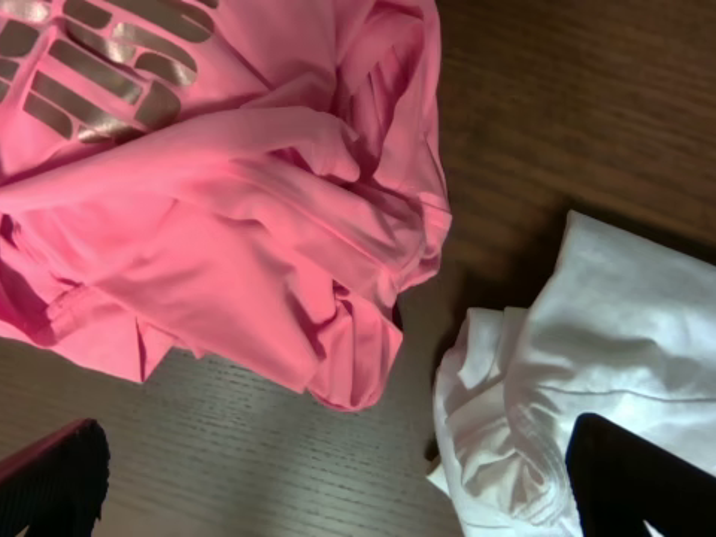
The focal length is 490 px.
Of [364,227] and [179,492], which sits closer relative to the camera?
[364,227]

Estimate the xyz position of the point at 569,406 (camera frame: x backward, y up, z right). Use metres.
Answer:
(-0.240, -0.067, 0.102)

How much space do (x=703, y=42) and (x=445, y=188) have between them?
0.144m

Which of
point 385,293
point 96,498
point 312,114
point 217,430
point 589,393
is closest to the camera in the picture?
point 96,498

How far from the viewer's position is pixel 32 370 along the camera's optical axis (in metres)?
0.257

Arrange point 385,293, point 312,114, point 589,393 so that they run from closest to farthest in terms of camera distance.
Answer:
point 312,114, point 385,293, point 589,393

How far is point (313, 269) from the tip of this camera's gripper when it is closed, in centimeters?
12.6

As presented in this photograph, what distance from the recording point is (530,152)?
0.251 metres

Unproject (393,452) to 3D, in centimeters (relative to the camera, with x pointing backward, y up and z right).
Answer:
(-27.8, -10.5, 2.0)

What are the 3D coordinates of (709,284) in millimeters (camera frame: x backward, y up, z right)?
(-251, -8, 175)

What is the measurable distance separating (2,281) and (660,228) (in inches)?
13.12

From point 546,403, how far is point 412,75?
168mm

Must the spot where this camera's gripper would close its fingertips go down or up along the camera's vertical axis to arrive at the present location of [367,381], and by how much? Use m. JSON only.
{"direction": "down", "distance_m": 0.023}

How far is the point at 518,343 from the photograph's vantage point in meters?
0.245

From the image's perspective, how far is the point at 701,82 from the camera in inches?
9.81

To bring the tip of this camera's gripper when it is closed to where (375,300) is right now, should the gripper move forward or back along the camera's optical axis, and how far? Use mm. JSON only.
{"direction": "forward", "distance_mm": 121}

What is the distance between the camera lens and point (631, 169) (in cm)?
25.5

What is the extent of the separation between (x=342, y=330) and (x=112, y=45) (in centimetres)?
16.2

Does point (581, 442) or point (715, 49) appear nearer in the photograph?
point (581, 442)

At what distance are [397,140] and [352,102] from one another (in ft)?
0.093

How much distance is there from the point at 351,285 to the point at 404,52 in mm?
112

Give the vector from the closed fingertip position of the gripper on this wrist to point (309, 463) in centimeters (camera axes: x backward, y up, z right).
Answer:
(-18.1, -7.8, -2.1)

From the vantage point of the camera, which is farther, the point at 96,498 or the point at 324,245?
the point at 324,245

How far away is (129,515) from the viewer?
27.6 centimetres

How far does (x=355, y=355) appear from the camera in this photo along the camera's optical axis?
24.5cm

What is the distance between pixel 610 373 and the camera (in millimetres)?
242

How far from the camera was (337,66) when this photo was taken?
22.0cm
